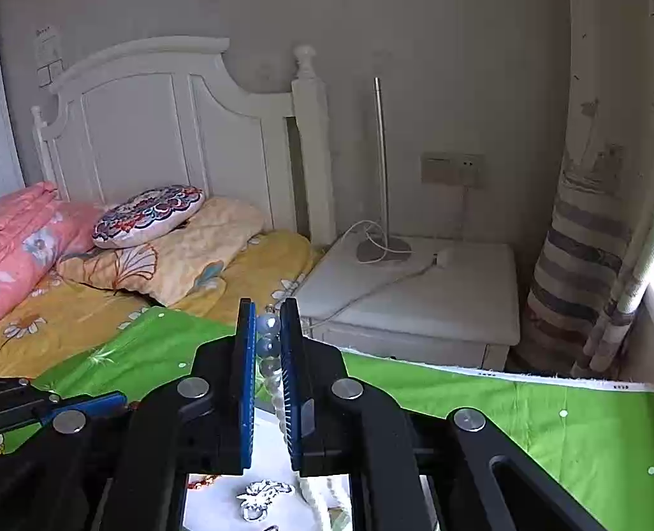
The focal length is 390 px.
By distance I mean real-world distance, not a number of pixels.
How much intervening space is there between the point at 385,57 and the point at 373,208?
0.44m

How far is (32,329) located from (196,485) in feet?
2.62

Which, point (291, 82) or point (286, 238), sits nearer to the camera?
point (291, 82)

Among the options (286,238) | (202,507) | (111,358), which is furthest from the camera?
(286,238)

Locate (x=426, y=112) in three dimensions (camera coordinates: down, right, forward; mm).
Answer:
(-396, 277, 972)

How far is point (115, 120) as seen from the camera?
4.303ft

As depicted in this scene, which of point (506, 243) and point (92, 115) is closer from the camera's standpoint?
point (506, 243)

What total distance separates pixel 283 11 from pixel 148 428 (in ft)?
3.82

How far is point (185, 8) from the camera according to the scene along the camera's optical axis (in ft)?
3.39

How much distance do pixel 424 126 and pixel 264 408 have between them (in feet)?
2.77

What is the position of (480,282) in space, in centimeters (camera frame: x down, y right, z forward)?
(4.9, 37.4, 90.9)

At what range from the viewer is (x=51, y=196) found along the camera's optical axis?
1139 mm

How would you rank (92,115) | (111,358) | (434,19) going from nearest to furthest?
(111,358) → (434,19) → (92,115)

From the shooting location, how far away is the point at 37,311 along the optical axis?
0.92 m

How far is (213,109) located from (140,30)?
47.4cm

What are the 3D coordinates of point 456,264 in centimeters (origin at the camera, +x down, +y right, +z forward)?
(0.5, 33.5, 98.5)

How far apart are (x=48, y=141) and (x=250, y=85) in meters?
1.24

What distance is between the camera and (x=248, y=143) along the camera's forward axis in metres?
1.16

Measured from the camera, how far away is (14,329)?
32.72 inches

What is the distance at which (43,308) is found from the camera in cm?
93.2

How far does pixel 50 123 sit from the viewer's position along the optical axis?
1533 mm

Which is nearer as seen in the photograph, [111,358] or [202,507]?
[202,507]

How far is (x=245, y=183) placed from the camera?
48.48 inches
